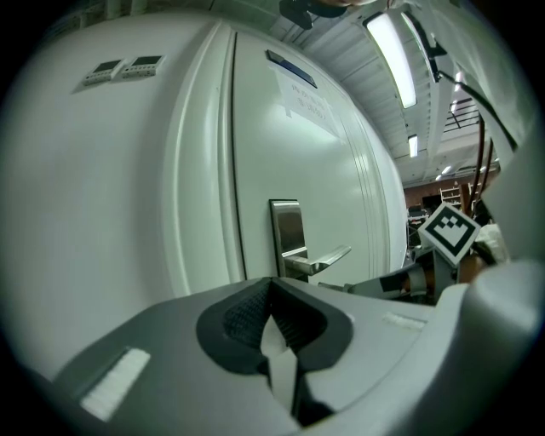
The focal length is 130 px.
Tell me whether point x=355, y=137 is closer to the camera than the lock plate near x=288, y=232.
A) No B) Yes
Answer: A
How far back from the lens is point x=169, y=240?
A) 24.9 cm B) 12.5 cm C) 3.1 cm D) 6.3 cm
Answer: B
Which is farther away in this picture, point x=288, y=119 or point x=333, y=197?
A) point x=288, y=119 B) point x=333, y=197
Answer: B
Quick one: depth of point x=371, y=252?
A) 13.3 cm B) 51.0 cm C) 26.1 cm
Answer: B
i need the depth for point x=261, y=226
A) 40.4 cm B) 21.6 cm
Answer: B
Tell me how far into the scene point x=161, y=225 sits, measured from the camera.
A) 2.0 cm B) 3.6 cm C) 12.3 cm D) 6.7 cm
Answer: C
